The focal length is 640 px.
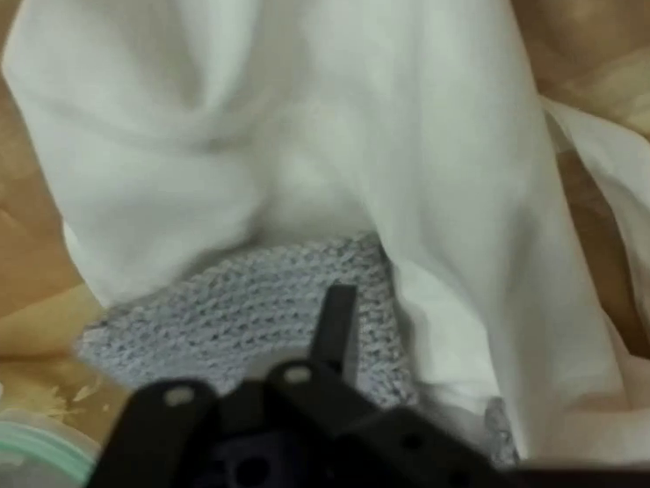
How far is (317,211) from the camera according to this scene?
23.9 cm

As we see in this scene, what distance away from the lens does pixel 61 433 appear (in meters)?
0.292

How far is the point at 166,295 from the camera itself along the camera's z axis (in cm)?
24.9

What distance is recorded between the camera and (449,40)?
170mm

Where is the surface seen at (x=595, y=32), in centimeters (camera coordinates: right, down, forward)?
(7.8, -6.1, 17.6)

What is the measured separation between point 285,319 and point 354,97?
8.3cm

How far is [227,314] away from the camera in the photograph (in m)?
0.242

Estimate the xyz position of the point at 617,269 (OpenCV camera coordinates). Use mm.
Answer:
(106, 9, 222)

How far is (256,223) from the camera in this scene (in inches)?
9.72

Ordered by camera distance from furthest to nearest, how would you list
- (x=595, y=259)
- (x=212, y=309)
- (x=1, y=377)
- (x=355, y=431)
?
(x=1, y=377) > (x=212, y=309) > (x=595, y=259) > (x=355, y=431)

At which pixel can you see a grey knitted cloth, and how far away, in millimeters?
(243, 305), 240 millimeters

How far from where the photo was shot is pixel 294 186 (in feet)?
0.779

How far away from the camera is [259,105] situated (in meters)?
0.218

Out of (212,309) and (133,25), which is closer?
(133,25)

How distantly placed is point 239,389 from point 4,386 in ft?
0.789

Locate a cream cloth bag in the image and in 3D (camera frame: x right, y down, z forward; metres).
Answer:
[314, 103], at (-0.003, -0.047, 0.218)

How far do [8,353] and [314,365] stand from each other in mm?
315

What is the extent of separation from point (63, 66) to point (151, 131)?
0.096ft

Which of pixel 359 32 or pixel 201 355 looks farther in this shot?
pixel 201 355
